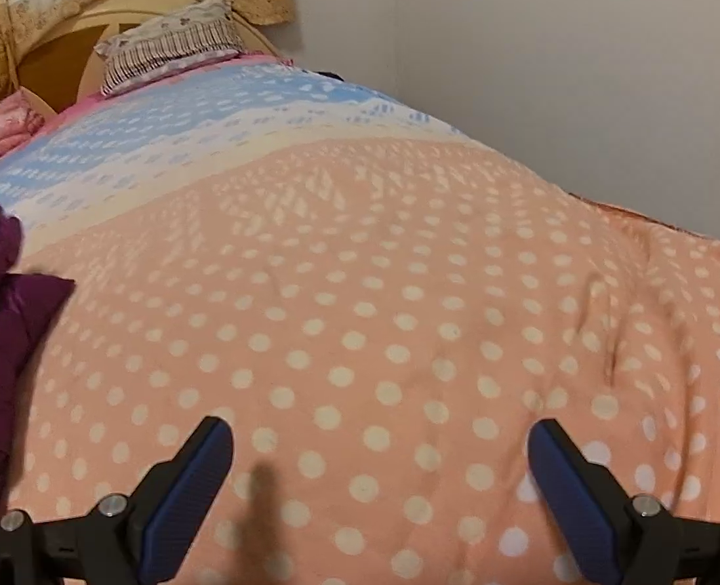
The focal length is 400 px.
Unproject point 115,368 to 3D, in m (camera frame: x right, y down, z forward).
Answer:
(-0.118, 0.035, 0.166)

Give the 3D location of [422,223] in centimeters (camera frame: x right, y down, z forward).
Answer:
(3.9, -4.3, 24.7)

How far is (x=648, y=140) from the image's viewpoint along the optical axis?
816 millimetres

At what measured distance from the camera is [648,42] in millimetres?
675

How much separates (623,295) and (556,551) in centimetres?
14.4

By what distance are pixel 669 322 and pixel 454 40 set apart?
1560 mm

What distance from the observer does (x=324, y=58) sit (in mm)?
1718

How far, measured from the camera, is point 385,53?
5.790 ft

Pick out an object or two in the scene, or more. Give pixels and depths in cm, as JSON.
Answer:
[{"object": "white wall", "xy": [619, 29], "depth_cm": 73.0}, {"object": "dotted quilt", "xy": [422, 292], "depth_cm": 19.4}]

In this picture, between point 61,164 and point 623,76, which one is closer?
point 61,164

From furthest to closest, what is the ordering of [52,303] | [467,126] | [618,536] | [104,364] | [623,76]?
[467,126] > [623,76] > [52,303] > [104,364] > [618,536]

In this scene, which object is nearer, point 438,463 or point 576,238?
point 438,463

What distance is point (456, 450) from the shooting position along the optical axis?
5.04 inches

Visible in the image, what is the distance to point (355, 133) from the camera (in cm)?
40.9

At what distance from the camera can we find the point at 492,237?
0.756 feet

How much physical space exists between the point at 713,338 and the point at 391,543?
0.584 feet

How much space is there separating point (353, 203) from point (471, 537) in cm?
22.0

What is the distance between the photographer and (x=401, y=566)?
0.10 metres
